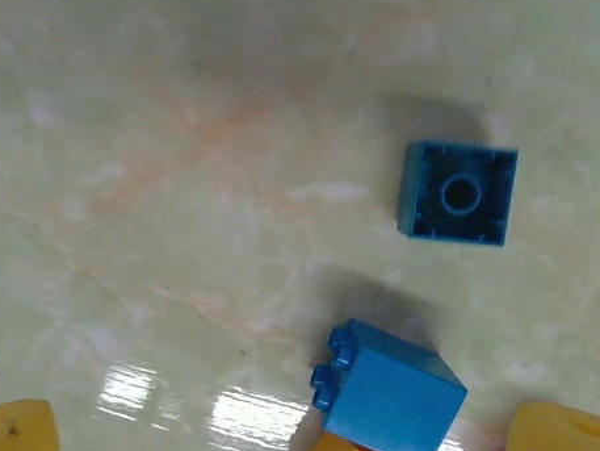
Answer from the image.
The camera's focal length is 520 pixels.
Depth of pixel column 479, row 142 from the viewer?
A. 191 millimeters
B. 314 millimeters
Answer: A
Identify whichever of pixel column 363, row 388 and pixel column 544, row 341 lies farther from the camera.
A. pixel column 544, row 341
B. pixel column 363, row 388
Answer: A
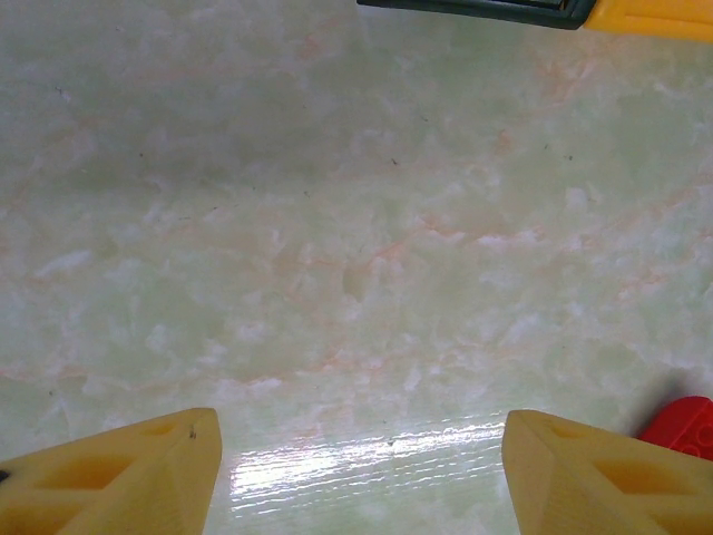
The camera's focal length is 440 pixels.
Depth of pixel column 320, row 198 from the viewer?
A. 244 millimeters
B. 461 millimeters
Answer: A
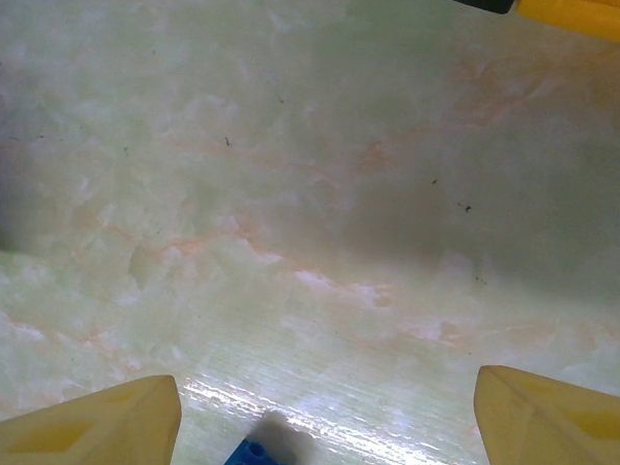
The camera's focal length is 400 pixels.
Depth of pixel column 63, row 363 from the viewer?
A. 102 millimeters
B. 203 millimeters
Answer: B
